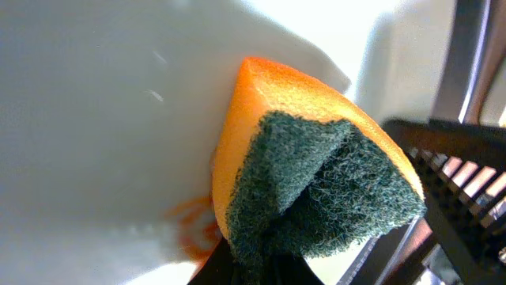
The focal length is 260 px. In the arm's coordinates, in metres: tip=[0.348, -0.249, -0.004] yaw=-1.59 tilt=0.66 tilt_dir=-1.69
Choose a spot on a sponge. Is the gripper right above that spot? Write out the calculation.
Sponge: pixel (317, 182)
Where the gripper would land: (243, 224)
Gap right in the picture ≈ 0.008 m
Gap up in the picture ≈ 0.033 m
Picture right, in the arm's axes = (cos(yaw), sin(yaw)) = (cos(-1.59), sin(-1.59)) = (-0.019, -1.000)
Picture up, in the arm's axes = (-sin(yaw), cos(yaw)) = (1.000, -0.019)
Move = gap right · picture right + gap up · picture up = 0.008 · (-0.019, -1.000) + 0.033 · (1.000, -0.019) = (0.033, -0.009) m
Goal = tip + move = (0.348, -0.249) + (0.033, -0.009) = (0.381, -0.258) m
Distance to move = √(0.033² + (-0.009)²) = 0.034 m
Lined up (within 0.02 m)? 0.034 ≥ 0.02, so no
